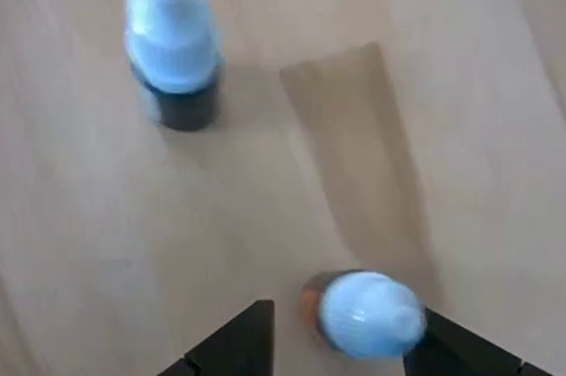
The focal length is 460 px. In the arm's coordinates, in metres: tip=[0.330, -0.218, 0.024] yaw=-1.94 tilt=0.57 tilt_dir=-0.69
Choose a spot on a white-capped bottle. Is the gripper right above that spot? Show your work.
White-capped bottle: pixel (370, 313)
Going straight down, the gripper lands at: (347, 326)
Offset right in the picture ≈ -0.004 m
Offset up in the picture ≈ 0.002 m
Picture right, in the arm's axes = (cos(yaw), sin(yaw)) = (cos(-1.94), sin(-1.94)) = (-0.361, -0.933)
Picture up, in the arm's axes = (-sin(yaw), cos(yaw)) = (0.933, -0.361)
Move = offset right * picture right + offset up * picture up = -0.004 * (-0.361, -0.933) + 0.002 * (0.933, -0.361) = (0.003, 0.003) m
Goal = tip + move = (0.330, -0.218) + (0.003, 0.003) = (0.333, -0.215) m
Length of the move = sqrt(0.003^2 + 0.003^2) = 0.004 m
Lined up (within 0.02 m)? 0.004 < 0.02, so yes
